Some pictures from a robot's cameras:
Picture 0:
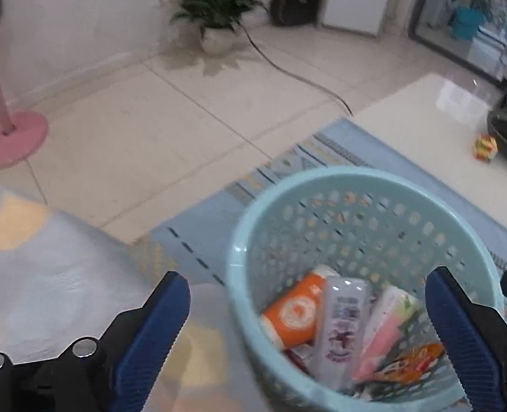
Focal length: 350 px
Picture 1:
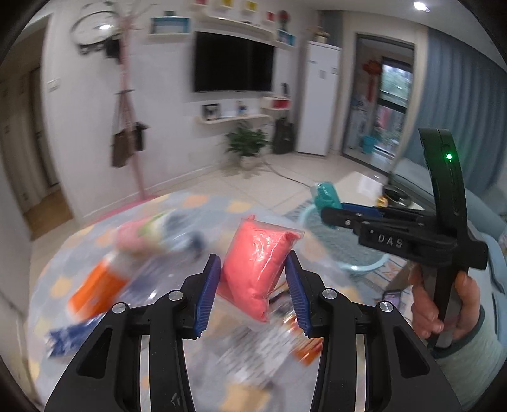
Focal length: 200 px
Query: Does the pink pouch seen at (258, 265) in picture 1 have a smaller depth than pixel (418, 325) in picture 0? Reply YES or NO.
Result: YES.
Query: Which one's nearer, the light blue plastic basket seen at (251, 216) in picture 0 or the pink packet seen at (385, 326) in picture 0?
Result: light blue plastic basket
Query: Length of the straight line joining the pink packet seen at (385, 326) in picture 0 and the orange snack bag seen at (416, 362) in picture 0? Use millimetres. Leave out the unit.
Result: 65
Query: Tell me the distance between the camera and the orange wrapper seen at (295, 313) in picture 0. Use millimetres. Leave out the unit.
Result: 414
